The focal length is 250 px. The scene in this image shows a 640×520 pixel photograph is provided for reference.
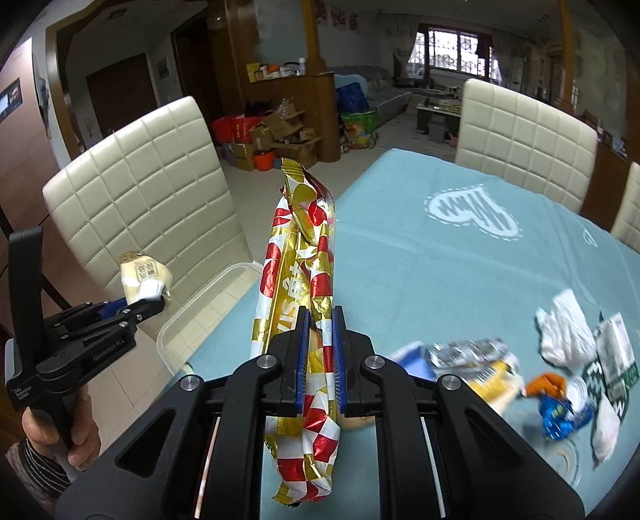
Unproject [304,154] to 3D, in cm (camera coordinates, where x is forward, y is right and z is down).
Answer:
(206.9, -13.6, -91.2)

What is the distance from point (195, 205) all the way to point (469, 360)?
56.5 cm

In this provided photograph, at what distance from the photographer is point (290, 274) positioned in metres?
0.132

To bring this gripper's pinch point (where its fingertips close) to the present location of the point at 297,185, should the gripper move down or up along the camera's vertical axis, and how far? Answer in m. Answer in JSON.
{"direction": "up", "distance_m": 0.083}

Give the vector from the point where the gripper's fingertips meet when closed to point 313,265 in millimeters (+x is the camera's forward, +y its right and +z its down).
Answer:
(-2, -4, -32)

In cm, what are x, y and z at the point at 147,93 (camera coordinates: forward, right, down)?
(244.4, -263.9, -249.8)

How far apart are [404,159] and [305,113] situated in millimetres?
1873

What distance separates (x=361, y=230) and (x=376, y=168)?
197mm

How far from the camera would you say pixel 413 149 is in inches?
93.76

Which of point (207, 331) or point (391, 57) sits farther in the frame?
point (391, 57)

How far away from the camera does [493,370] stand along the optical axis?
14.6cm

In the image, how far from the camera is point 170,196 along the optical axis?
0.448 metres

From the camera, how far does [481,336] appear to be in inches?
7.59

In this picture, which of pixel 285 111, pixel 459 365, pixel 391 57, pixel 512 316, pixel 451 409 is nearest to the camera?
pixel 451 409

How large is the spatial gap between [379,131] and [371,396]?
333.6 cm

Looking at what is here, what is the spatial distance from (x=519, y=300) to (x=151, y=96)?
4454 millimetres

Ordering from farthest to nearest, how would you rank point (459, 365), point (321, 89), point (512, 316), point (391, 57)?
point (391, 57)
point (321, 89)
point (512, 316)
point (459, 365)

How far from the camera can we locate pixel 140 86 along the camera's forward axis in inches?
89.73

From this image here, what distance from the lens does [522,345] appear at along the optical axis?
0.174 m

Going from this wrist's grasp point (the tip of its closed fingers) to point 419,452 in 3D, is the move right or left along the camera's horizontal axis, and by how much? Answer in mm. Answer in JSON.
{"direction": "right", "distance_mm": 22}

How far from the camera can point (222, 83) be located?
2016mm

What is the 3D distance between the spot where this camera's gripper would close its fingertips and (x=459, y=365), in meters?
0.125

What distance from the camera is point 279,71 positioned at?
6.041ft

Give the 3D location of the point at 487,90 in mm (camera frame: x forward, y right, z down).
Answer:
(374, 393, -389)

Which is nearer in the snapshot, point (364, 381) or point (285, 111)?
point (364, 381)

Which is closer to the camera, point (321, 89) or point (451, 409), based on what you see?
point (451, 409)

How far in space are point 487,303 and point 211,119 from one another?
3.553 m
